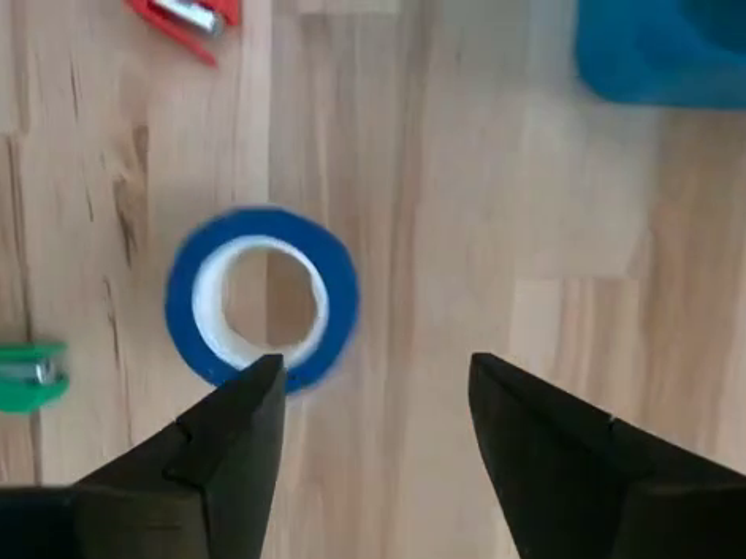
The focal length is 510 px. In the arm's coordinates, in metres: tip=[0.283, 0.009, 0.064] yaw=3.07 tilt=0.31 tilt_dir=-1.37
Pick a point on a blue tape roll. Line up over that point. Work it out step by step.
Blue tape roll: at (251, 228)
Going straight down, the gripper lands at: (383, 324)
Offset right in the image ≈ -0.041 m
Offset up in the image ≈ 0.033 m
Image right, in the arm's axes = (cos(yaw), sin(yaw)) = (cos(3.07), sin(3.07)) = (-0.997, 0.072)
Image up, in the arm's axes = (-sin(yaw), cos(yaw)) = (-0.072, -0.997)
Move = offset right × image right + offset up × image up = -0.041 × (-0.997, 0.072) + 0.033 × (-0.072, -0.997) = (0.039, -0.036) m
New position = tip + move = (0.283, 0.009) + (0.039, -0.036) = (0.322, -0.027) m
Distance to move = √(0.039² + (-0.036)²) = 0.053 m
Lined up before the move (within 0.02 m)? 0.053 ≥ 0.02, so no
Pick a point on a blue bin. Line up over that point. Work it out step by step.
Blue bin: at (723, 54)
Going straight down, the gripper lands at: (383, 324)
Offset right in the image ≈ 0.071 m
Offset up in the image ≈ 0.068 m
Image right, in the arm's axes = (cos(yaw), sin(yaw)) = (cos(3.07), sin(3.07)) = (-0.997, 0.072)
Image up, in the arm's axes = (-sin(yaw), cos(yaw)) = (-0.072, -0.997)
Move = offset right × image right + offset up × image up = 0.071 × (-0.997, 0.072) + 0.068 × (-0.072, -0.997) = (-0.076, -0.063) m
New position = tip + move = (0.283, 0.009) + (-0.076, -0.063) = (0.207, -0.054) m
Distance to move = √((-0.076)² + (-0.063)²) = 0.099 m
Lined up before the move (within 0.02 m)? 0.099 ≥ 0.02, so no
